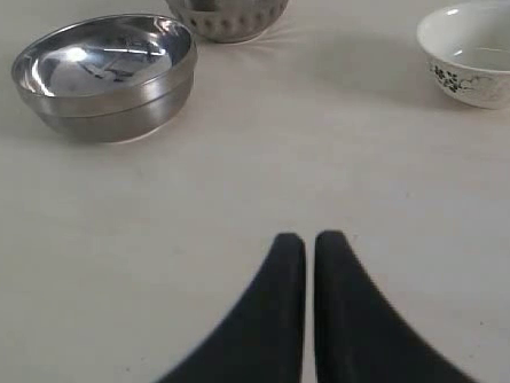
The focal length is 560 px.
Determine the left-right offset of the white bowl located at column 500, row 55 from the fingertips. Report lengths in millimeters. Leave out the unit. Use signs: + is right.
+174

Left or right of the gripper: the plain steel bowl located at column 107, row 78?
left

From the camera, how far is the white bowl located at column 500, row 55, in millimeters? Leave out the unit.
513

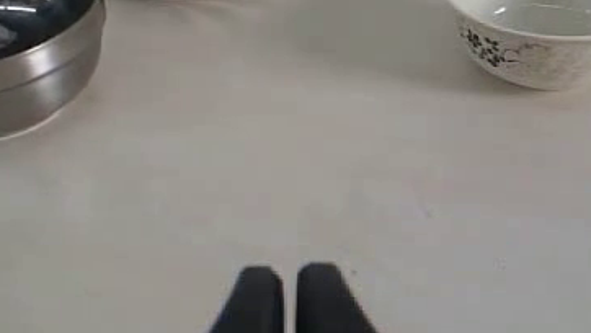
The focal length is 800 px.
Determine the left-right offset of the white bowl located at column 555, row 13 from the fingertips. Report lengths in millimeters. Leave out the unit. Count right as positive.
+172

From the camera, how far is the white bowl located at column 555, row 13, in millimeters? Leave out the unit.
514

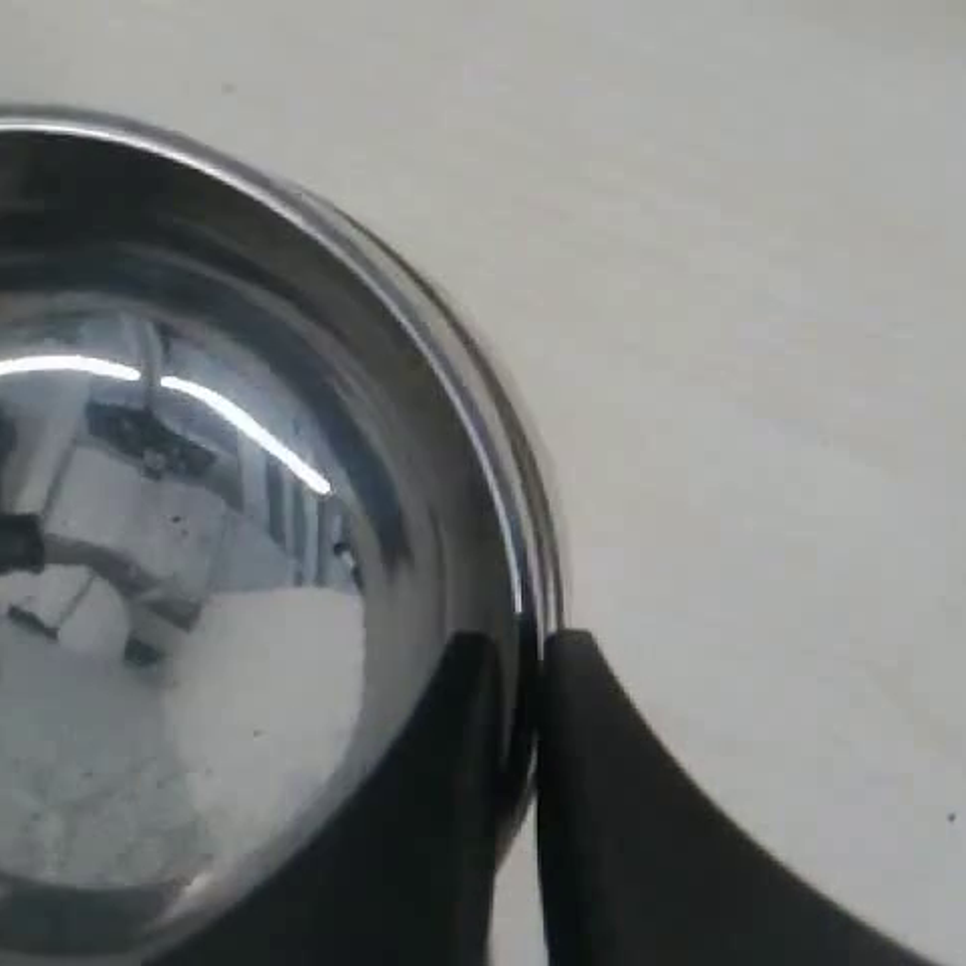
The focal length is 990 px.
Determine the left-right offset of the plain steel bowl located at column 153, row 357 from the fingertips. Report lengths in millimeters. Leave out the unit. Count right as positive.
-58

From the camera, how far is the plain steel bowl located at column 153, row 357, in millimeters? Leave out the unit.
159

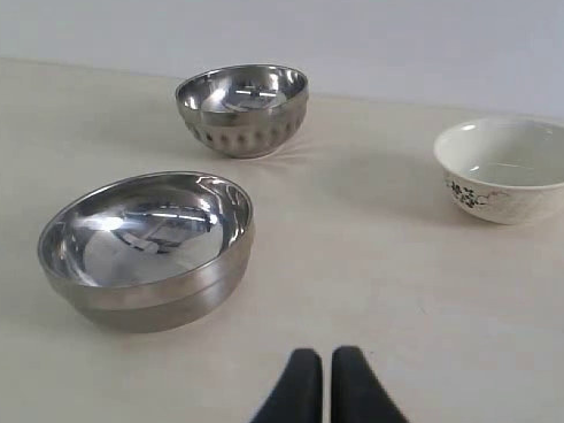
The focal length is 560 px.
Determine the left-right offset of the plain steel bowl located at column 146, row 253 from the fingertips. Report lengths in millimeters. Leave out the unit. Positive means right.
-133

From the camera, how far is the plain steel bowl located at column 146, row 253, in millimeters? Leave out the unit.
423

